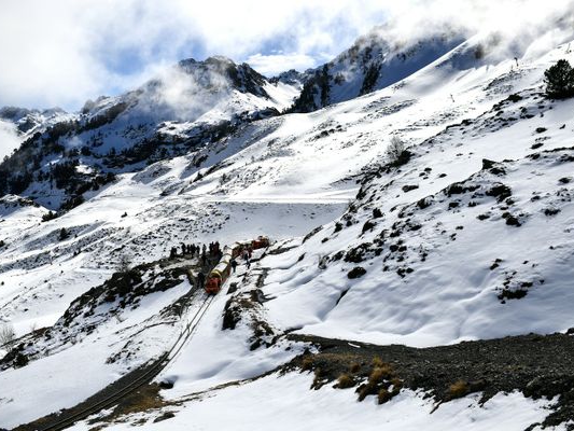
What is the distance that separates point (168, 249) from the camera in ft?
228

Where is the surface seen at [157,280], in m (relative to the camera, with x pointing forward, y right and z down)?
(47.61, -14.30, 7.21)

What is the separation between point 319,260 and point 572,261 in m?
17.8

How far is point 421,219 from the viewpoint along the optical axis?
91.3ft

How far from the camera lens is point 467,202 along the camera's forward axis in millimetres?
26798

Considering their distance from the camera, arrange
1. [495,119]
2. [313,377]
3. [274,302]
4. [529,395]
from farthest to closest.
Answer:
[495,119] > [274,302] > [313,377] > [529,395]

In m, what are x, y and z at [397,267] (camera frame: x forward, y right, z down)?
(24.25, 6.14, 2.90)

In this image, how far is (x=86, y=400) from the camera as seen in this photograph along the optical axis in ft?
79.0

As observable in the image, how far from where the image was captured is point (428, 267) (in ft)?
74.5

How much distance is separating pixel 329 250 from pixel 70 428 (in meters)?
20.4

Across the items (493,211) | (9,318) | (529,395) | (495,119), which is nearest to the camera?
(529,395)

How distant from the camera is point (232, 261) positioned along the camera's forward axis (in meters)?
48.1

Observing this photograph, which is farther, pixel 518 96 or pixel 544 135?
pixel 518 96

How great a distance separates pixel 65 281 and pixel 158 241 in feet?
50.9

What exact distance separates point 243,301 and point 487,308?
1738 cm

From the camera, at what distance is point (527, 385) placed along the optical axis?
1073 centimetres

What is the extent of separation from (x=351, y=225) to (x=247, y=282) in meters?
9.98

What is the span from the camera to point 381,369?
1475 centimetres

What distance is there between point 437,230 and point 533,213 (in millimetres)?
5105

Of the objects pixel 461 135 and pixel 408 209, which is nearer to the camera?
pixel 408 209

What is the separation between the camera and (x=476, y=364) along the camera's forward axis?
1356 centimetres

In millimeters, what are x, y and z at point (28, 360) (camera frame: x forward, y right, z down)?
(38160, -23105, 12951)

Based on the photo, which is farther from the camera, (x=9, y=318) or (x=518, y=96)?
(x=9, y=318)
